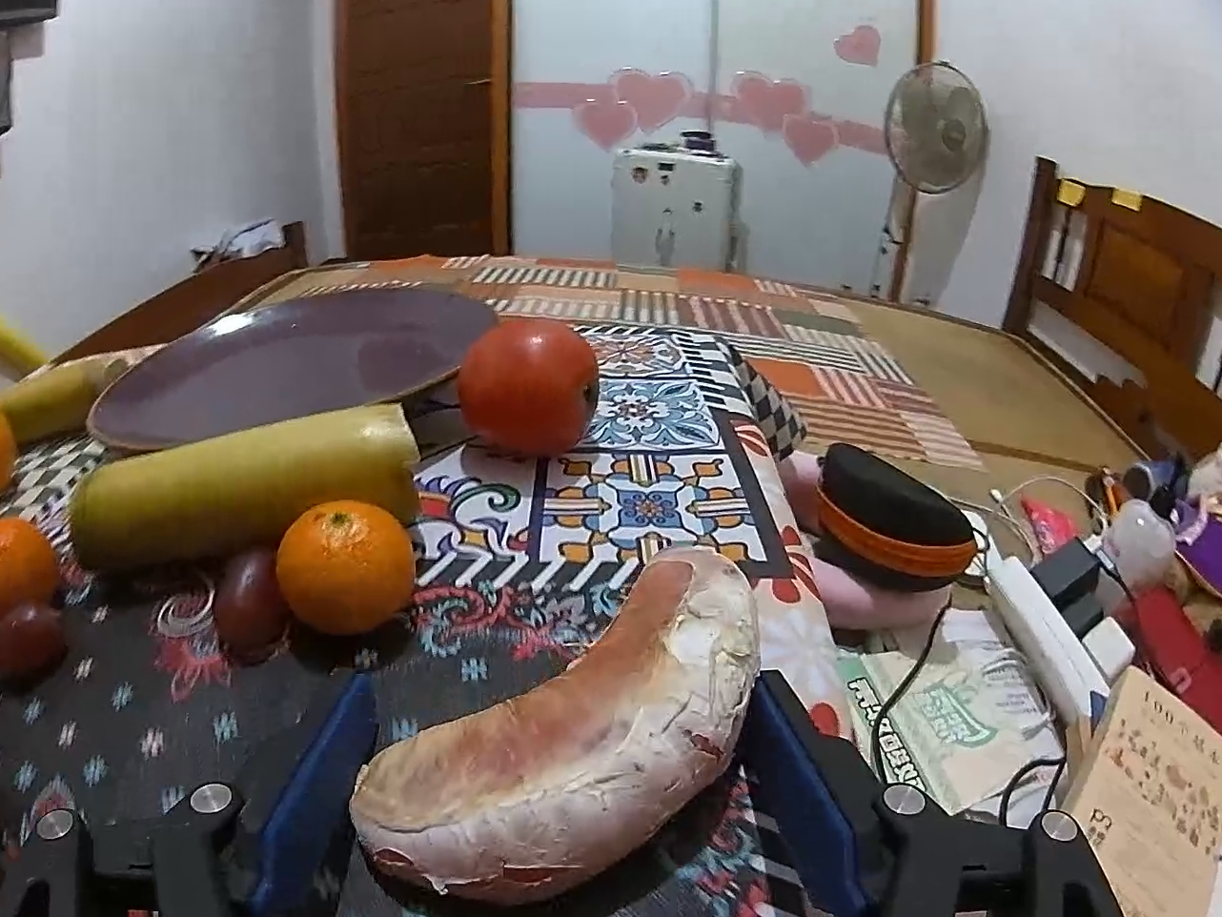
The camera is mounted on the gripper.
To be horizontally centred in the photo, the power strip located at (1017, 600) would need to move left.
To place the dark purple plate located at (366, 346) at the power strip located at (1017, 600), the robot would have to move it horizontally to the right in the image.
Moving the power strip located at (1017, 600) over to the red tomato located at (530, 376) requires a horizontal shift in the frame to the left.
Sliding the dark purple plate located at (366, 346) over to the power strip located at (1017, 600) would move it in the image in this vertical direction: down.
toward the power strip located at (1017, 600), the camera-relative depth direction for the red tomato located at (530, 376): farther
